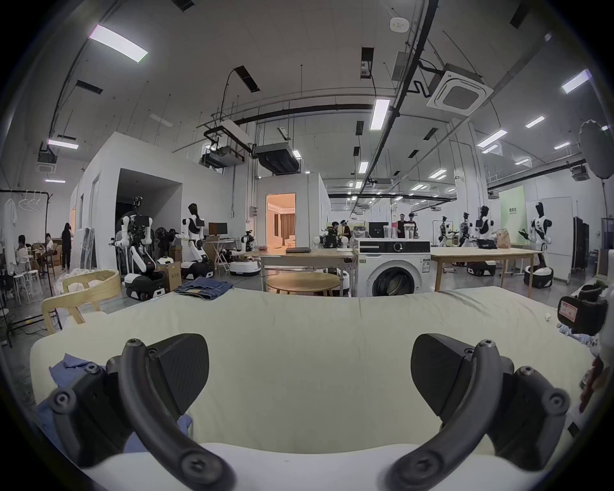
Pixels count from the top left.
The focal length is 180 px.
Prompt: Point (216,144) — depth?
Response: 4.43 m

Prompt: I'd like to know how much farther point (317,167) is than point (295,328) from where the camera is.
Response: 8.24 m

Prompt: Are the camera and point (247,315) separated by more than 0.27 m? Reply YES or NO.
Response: YES

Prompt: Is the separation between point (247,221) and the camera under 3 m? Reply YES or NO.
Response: NO

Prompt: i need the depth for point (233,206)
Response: 5.86 m

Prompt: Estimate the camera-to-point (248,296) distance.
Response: 0.89 m

